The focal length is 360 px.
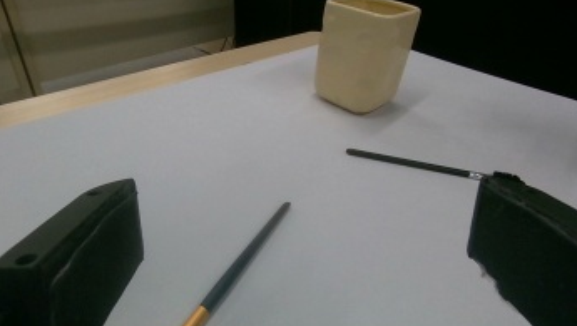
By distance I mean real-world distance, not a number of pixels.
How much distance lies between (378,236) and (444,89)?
0.322 meters

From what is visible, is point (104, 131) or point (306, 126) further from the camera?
point (306, 126)

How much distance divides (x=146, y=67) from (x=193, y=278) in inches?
60.17

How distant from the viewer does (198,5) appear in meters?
1.620

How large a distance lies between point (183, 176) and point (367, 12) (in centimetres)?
23.4

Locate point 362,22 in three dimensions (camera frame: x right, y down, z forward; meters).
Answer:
(0.072, -0.138, 0.363)

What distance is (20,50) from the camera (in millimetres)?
1187

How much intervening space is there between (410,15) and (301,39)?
33.9 cm

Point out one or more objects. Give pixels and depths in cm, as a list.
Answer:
- brush [224, 283]: 21.2 cm

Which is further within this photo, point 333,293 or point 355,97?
point 355,97

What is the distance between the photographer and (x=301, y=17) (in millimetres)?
1333

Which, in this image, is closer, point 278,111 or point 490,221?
point 490,221

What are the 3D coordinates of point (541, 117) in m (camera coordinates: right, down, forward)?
(0.311, -0.056, 0.462)

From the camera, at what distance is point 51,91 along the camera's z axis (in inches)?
51.77

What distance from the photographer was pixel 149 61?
5.141 feet

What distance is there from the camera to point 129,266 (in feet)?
0.270

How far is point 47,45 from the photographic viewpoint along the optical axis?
1.242 metres

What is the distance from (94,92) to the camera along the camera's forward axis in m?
0.440
